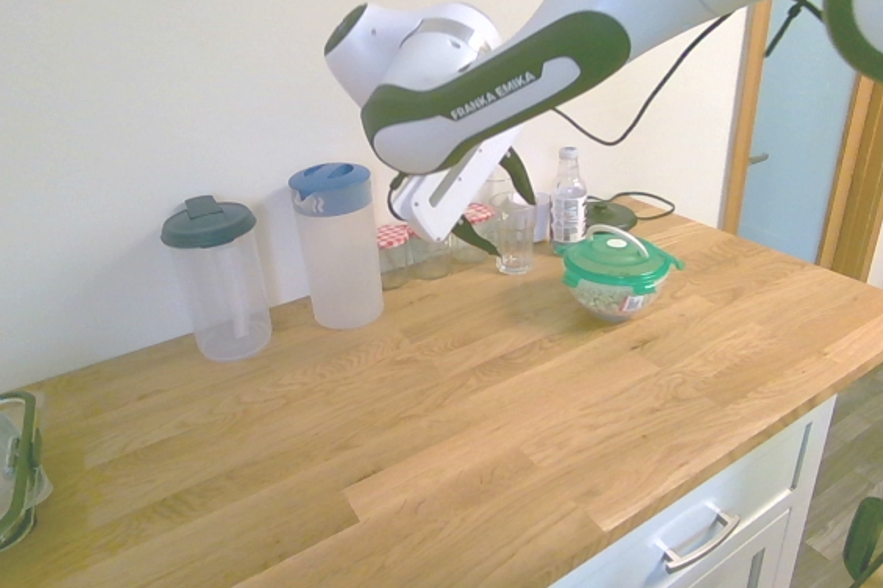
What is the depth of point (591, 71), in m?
0.449
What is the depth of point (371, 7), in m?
0.625
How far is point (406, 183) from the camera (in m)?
0.721
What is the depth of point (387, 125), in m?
0.544
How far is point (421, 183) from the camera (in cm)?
71.7
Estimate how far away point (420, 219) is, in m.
0.726
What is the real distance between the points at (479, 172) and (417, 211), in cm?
10.0
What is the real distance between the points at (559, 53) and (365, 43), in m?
0.239
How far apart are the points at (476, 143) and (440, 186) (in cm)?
20.2
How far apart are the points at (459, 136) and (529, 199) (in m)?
0.320
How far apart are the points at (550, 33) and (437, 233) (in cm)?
34.5
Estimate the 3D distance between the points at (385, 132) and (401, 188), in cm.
17.5
